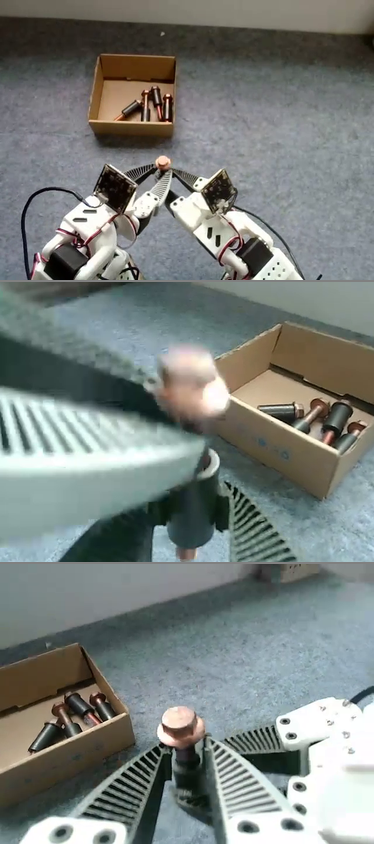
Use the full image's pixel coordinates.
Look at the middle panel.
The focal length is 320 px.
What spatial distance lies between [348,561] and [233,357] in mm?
214

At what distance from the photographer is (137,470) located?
76 millimetres

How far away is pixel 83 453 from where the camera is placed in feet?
0.227

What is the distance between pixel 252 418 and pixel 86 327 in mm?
383

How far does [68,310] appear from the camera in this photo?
59.6cm

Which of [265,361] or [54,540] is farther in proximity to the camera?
[265,361]

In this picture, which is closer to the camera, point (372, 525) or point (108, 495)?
point (108, 495)

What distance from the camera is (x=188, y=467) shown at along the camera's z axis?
0.303 ft

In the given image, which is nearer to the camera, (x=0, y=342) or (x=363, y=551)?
(x=0, y=342)

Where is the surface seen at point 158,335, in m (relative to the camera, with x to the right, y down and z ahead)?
(-0.043, -0.130, 0.489)

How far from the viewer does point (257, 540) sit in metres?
0.089

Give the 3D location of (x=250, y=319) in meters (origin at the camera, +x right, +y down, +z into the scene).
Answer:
(0.101, -0.162, 0.505)

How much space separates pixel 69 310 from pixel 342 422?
1.692 ft

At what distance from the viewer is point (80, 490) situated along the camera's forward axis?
0.067 m

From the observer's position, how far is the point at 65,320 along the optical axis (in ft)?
1.836

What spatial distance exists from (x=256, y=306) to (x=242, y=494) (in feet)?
1.639

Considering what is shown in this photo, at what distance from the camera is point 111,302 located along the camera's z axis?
61.5 cm
